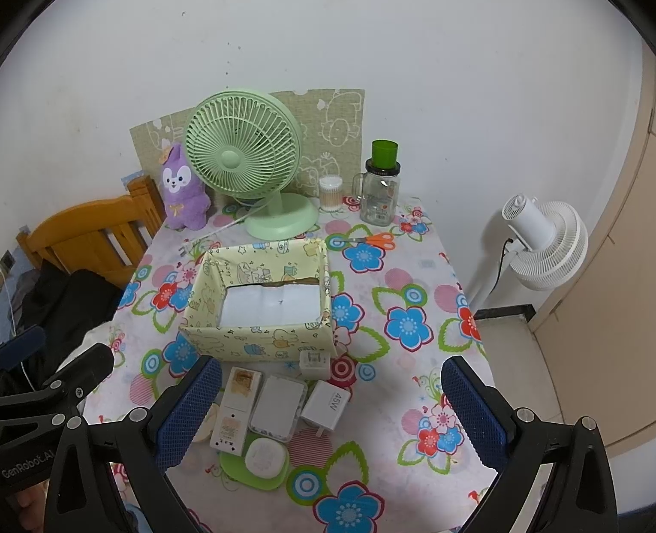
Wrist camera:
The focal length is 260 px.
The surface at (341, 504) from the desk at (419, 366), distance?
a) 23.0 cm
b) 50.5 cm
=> a) 23.0 cm
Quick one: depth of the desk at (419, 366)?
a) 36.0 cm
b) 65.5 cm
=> a) 36.0 cm
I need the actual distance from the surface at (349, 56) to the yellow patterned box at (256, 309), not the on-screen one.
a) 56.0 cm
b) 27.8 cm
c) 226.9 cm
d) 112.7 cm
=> a) 56.0 cm
